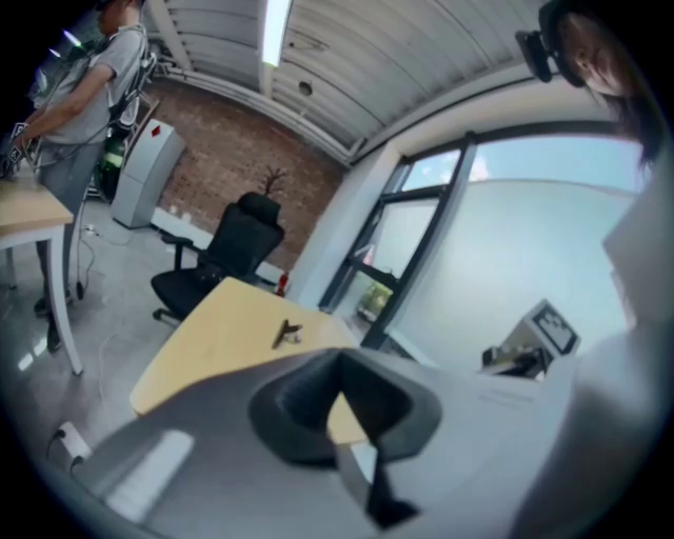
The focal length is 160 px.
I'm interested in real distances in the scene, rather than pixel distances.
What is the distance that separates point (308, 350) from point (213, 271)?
86.2 cm

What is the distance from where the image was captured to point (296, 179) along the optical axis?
2.442 m

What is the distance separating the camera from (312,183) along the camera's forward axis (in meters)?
2.558

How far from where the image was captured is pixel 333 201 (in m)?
2.589

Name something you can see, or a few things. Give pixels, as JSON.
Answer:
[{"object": "person", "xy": [84, 84]}, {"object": "clip", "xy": [284, 333]}]

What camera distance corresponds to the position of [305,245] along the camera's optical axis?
2815mm

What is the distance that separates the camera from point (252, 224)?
1087mm

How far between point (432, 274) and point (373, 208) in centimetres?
114.6

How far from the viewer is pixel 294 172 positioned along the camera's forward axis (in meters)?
2.397

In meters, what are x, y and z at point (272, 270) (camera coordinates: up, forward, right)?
(-0.004, 2.673, -1.171)

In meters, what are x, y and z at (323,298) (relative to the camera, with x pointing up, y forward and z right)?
(-0.349, 1.901, -0.181)

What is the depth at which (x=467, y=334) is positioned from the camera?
67.0 cm

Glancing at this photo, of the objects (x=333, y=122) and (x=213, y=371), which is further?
(x=333, y=122)

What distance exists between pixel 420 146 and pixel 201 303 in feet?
7.695

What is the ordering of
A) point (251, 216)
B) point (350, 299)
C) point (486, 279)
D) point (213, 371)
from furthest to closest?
1. point (350, 299)
2. point (251, 216)
3. point (486, 279)
4. point (213, 371)

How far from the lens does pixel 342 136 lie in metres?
2.291

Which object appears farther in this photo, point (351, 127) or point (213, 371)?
point (351, 127)

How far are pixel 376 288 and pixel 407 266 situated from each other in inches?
23.99
